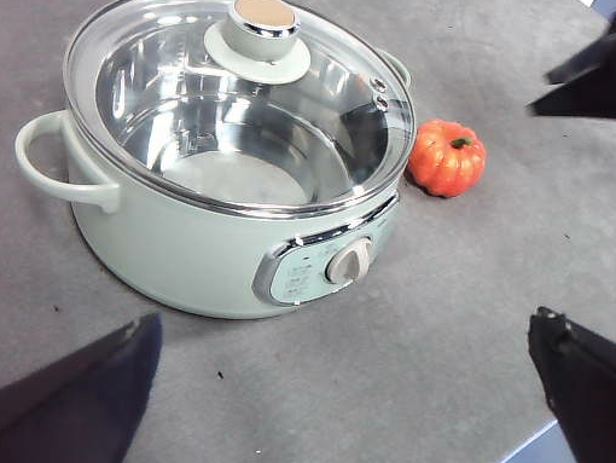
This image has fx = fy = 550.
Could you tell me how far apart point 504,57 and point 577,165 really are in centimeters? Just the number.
22.0
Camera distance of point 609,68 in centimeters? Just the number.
40.4
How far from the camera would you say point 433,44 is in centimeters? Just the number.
75.8
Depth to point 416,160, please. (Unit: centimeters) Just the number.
54.7
